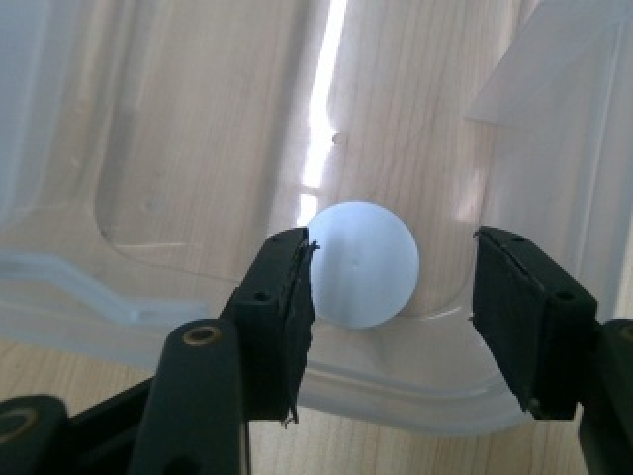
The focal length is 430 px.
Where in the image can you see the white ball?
(361, 264)

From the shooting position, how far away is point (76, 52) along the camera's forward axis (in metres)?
0.209

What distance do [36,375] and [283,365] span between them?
0.189 meters

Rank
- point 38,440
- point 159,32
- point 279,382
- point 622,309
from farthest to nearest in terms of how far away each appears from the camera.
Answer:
point 159,32 → point 622,309 → point 279,382 → point 38,440

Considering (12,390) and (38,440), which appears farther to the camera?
(12,390)

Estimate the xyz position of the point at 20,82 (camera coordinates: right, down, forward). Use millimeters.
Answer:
(-140, -74, 213)

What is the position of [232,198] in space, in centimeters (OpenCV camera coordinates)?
(-3.8, -1.8, 19.9)

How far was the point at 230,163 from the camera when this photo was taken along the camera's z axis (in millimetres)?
199

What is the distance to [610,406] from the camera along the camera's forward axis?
0.061 m

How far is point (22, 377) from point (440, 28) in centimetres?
25.1

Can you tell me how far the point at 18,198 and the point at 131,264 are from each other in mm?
64

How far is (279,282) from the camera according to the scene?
80 mm

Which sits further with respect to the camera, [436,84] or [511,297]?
[436,84]

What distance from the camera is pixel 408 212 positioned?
188mm

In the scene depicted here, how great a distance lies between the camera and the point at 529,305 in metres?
0.075

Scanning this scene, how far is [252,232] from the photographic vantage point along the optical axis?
0.647ft

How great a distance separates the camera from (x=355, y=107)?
0.191 metres

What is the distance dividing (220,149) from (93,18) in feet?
0.287
